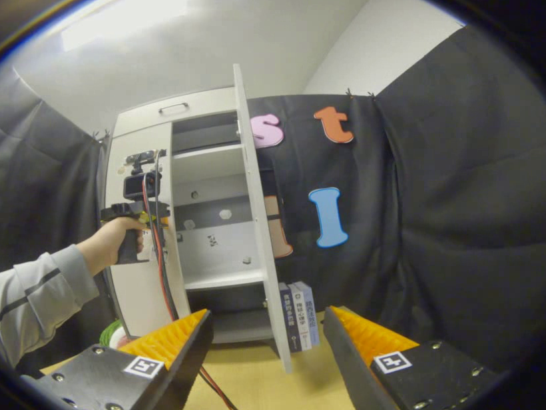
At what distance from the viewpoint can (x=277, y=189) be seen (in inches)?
37.55

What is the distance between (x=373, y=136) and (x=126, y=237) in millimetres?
1229

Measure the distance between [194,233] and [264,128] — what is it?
0.691 metres

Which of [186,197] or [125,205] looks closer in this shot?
[125,205]

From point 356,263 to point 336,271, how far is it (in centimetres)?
11.1

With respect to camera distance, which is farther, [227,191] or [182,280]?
[227,191]

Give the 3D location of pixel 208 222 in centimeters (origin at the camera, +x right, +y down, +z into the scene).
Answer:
(-27.1, 8.0, 86.0)

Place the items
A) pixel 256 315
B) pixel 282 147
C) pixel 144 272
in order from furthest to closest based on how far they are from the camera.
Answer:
pixel 282 147
pixel 256 315
pixel 144 272

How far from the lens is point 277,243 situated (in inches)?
36.39

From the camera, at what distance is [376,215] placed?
0.976 meters

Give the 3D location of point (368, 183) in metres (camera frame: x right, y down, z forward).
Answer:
(0.489, -0.131, 1.015)

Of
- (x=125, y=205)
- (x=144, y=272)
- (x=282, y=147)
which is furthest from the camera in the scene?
(x=282, y=147)

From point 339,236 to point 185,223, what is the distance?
2.316 feet

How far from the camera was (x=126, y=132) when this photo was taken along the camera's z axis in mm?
595

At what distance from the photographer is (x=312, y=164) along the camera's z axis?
1.035 metres

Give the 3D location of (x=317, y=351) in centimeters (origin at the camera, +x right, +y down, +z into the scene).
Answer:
(17.2, 59.6, 59.5)

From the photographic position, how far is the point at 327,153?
105.6 centimetres

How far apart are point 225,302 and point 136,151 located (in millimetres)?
779

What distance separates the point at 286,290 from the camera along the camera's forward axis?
0.661m

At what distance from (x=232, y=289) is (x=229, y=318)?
15.0 cm

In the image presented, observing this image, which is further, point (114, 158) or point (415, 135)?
point (415, 135)

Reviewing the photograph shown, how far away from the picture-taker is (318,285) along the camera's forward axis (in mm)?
936

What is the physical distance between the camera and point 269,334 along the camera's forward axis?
602 mm
